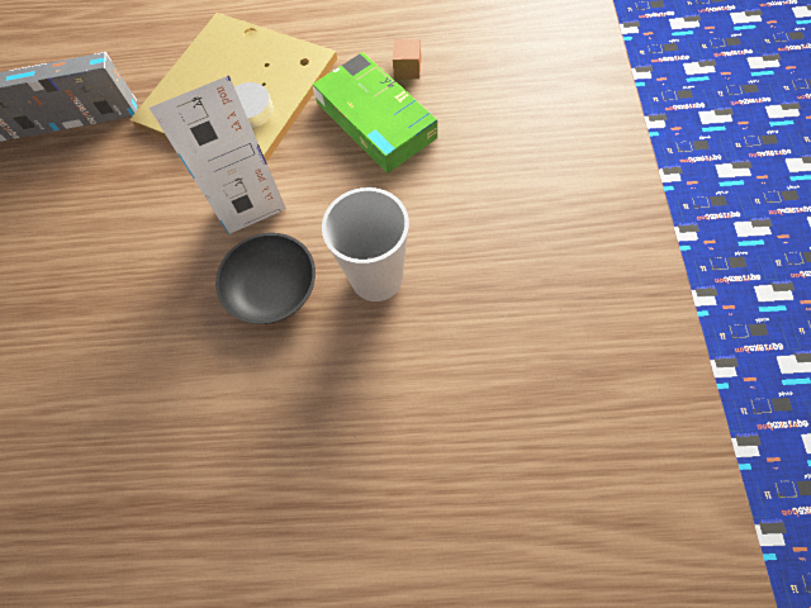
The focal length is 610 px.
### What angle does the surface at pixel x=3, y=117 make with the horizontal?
About 90 deg.

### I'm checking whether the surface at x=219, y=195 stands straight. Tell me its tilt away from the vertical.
About 0 deg.

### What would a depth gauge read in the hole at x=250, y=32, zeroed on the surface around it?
About 0.3 cm.

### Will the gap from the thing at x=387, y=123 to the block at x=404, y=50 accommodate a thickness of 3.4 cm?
No.

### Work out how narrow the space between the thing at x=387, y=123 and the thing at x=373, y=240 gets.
About 9.0 cm.

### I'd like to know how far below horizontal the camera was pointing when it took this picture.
About 66 deg.

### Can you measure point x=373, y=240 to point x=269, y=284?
About 10.8 cm.

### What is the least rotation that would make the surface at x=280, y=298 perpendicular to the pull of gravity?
About 1 deg.

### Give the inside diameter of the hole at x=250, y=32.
About 1.6 cm.

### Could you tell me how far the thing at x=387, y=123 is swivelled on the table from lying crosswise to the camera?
About 51 deg.

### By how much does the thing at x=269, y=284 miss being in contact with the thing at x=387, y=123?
About 11.8 cm.

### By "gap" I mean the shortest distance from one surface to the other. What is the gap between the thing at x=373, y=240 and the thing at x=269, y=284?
About 2.7 cm.

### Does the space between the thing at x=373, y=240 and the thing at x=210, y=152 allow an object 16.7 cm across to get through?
No.

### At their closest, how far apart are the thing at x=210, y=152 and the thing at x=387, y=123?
About 9.4 cm.

